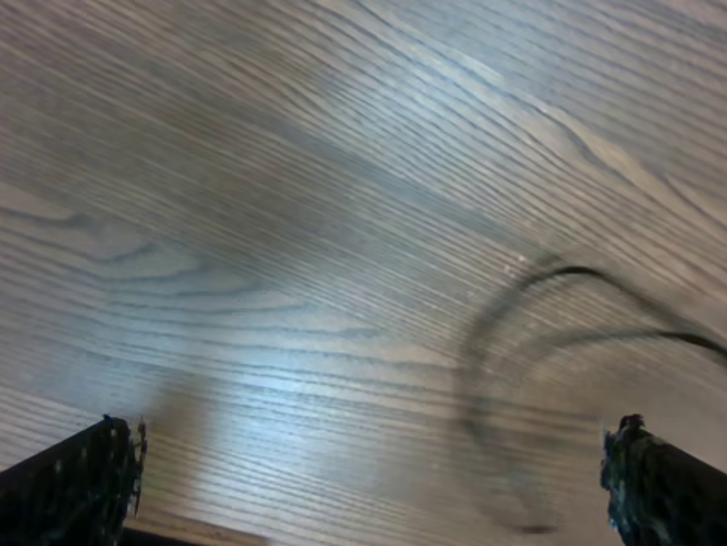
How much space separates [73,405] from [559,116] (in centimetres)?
33.9

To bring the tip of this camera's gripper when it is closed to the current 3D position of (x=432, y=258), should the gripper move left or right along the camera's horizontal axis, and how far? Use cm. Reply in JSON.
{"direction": "right", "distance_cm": 4.0}

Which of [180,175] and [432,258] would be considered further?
[432,258]

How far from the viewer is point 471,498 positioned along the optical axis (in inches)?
14.40

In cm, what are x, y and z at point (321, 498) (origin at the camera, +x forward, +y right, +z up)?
(35.1, -3.0, -16.1)

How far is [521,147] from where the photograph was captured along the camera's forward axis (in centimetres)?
27.9

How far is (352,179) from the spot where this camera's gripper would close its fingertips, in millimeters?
201

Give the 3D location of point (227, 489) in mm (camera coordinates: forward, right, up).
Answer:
(341, -93, -149)

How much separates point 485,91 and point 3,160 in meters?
0.255

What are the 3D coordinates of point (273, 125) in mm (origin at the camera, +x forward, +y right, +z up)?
(263, -48, 79)

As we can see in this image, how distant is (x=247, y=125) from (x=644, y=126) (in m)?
0.227

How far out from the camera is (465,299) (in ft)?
1.012

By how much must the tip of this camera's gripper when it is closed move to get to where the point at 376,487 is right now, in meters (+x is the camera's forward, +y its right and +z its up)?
(0.258, 0.007, -0.120)

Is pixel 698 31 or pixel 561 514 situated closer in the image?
pixel 698 31

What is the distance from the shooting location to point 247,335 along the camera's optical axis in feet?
0.995

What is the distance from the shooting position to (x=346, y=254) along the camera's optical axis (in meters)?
0.291

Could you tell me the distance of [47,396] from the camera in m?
0.305

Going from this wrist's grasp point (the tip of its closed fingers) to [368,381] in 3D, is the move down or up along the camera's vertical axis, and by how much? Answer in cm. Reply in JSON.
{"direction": "down", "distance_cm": 3.7}

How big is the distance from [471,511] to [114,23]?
1.268 feet

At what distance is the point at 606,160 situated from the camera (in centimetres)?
28.6

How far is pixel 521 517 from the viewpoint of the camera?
37.7 centimetres

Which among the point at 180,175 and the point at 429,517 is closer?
the point at 180,175

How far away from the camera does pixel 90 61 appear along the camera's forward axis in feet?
0.805

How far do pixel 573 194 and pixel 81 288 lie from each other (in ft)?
0.959

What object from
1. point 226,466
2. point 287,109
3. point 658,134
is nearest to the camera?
point 287,109

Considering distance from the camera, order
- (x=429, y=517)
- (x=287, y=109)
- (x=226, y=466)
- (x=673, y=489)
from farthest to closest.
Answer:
1. (x=429, y=517)
2. (x=226, y=466)
3. (x=287, y=109)
4. (x=673, y=489)

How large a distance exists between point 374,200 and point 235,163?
79mm
